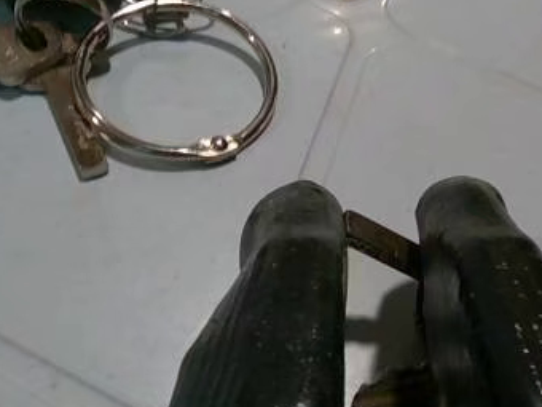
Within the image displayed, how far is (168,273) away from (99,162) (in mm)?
25

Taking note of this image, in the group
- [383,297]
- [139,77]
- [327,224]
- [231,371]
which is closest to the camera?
[231,371]

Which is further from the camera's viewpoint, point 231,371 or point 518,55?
point 518,55

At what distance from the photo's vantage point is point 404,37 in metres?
0.152

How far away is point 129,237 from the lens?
115 millimetres

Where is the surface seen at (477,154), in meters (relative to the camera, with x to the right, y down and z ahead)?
(0.044, -0.011, 0.133)

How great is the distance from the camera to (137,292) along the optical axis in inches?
4.29

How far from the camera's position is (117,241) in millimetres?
114

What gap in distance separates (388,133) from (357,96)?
0.038ft

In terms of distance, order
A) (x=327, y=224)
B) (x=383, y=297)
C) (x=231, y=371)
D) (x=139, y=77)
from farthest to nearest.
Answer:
(x=139, y=77)
(x=383, y=297)
(x=327, y=224)
(x=231, y=371)

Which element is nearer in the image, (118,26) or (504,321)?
(504,321)

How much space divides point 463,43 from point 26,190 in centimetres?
10.3

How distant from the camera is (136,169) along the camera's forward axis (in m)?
0.122

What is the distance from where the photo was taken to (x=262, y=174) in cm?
12.5

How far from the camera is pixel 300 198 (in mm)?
98

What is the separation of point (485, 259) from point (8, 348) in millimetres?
73

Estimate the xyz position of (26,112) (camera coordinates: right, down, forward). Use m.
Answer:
(-0.047, -0.018, 0.129)

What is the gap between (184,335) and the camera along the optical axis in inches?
4.17

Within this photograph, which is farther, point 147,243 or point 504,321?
point 147,243

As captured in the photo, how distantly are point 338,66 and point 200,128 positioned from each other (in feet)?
0.117

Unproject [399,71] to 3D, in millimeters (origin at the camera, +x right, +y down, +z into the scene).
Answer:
(30, -30, 145)

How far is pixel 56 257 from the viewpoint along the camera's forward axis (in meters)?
0.111
